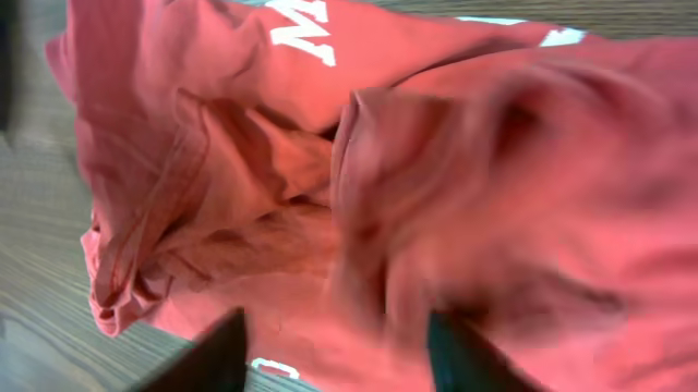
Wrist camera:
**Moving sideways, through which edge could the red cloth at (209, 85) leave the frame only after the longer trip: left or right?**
right

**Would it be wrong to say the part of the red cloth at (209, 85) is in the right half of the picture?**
yes

